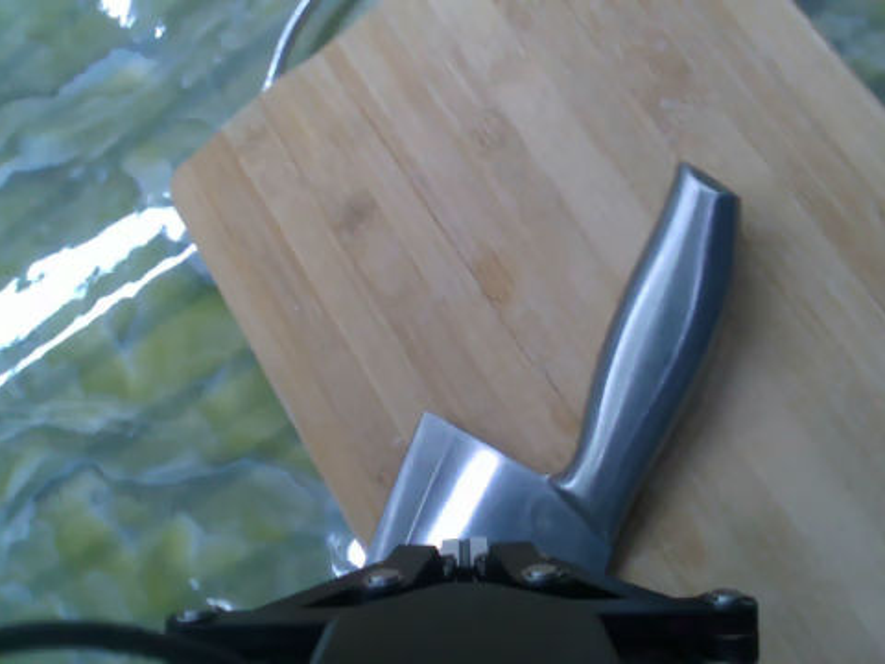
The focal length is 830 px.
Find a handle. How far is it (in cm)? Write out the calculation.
Pixel: (679, 284)
Endpoints: (582, 514), (722, 187)
Size in pixels = √((722 − 582)² + (514 − 187)²) = 356 px
Real size ≈ 11.2 cm
Distance from the camera = focal length × real size ÷ size in pixels = 830 × 11.2 ÷ 356 = 26.1 cm
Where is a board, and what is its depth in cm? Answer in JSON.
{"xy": [421, 200], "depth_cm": 31.5}
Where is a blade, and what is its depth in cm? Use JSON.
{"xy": [465, 495], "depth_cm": 29.3}
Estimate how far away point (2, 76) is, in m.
0.421
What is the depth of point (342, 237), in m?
0.326
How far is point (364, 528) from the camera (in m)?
0.316
